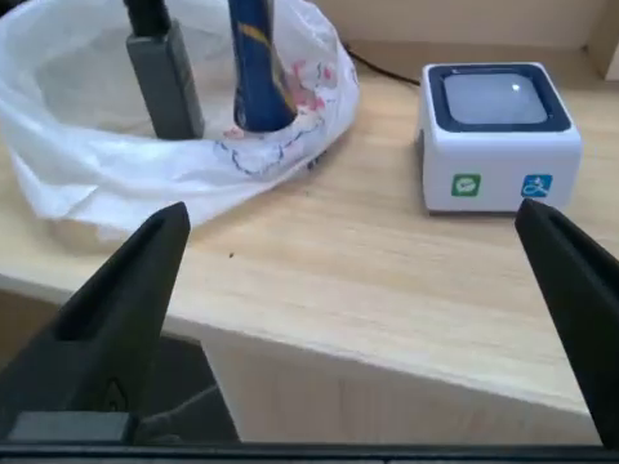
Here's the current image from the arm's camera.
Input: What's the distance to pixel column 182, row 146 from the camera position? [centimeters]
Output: 33.7
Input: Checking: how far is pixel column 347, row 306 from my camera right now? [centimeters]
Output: 25.9
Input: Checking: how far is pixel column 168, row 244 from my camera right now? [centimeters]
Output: 10.8
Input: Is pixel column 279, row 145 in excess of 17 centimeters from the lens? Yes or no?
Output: yes
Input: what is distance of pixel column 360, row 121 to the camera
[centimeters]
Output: 41.6
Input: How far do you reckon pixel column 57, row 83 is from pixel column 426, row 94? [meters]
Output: 0.312
